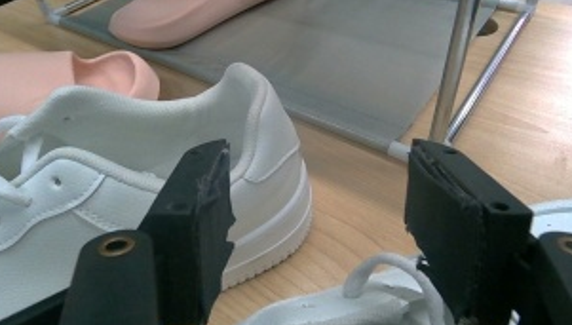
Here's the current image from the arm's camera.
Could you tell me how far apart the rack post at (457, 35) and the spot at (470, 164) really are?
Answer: 14.0 centimeters
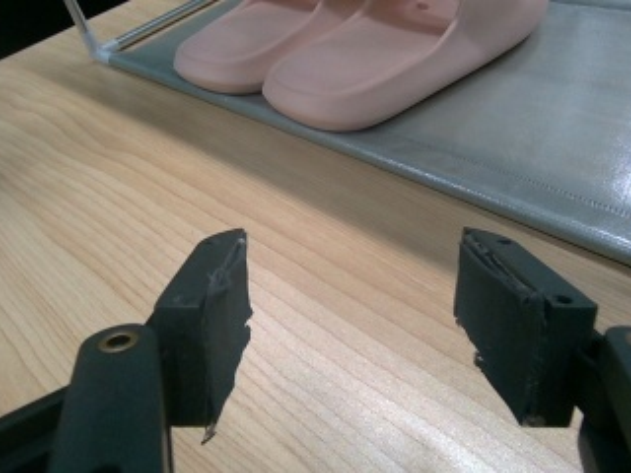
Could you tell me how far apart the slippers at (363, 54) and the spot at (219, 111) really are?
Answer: 11.1 centimeters
